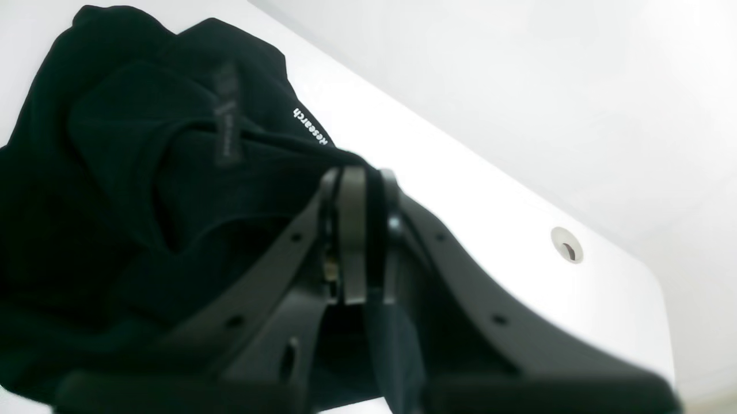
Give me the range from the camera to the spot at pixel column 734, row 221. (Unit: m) Approximately 0.556 m.
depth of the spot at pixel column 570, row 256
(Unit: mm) 562 mm from the camera.
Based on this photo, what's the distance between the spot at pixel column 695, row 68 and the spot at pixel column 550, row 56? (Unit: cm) 19.6 cm or so.
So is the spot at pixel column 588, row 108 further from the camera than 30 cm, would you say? yes
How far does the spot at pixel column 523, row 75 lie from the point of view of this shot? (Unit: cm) The depth is 52.0 cm.
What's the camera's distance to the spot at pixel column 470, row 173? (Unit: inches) I'd say 22.3 in.
